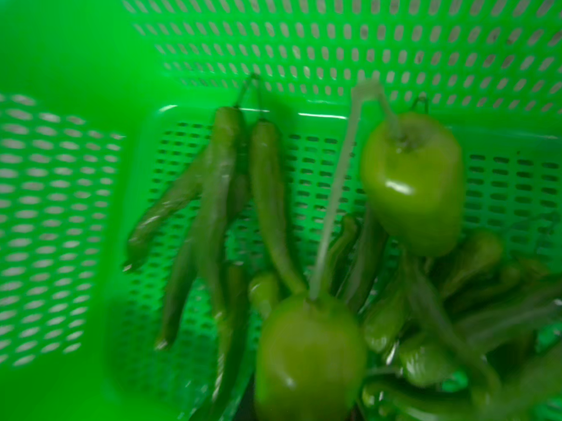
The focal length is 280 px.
Is it the case that the point at 157,212 lies farther from the camera than the point at 289,270? Yes or no?
Answer: Yes.
Is it the case that the point at 156,43 lies farther from the camera than the point at 450,405? Yes or no?
Answer: Yes.
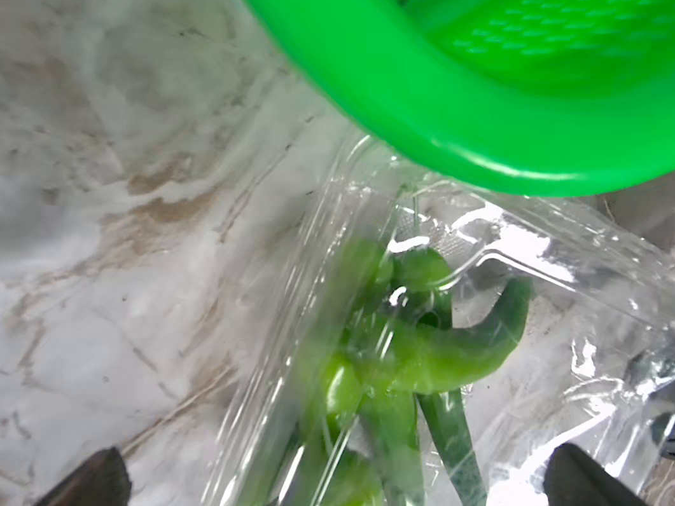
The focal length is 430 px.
Is it the case that the point at 149,156 lies farther from the camera than the point at 586,504? Yes or no?
Answer: Yes.
Is it the case that the point at 143,8 lies farther from the camera than the point at 644,164? Yes or no?
Answer: Yes.
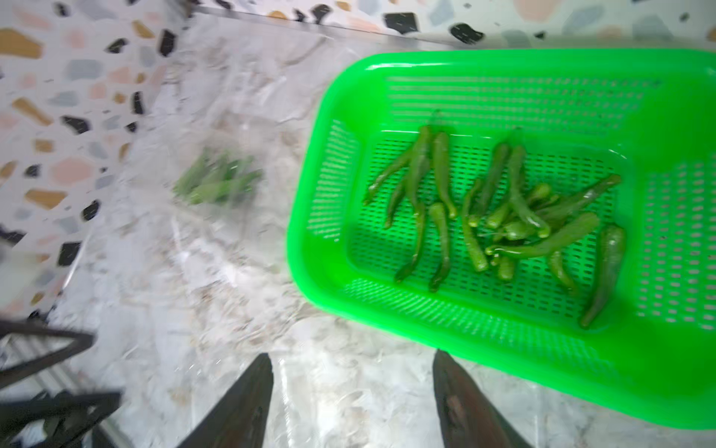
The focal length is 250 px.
Is it the case that the point at 637,350 lies farther from the camera than the point at 521,304? Yes or no?
Answer: No.
Is it the case that the point at 476,71 lies farther from the camera than the point at 250,252? Yes or no?
Answer: No.
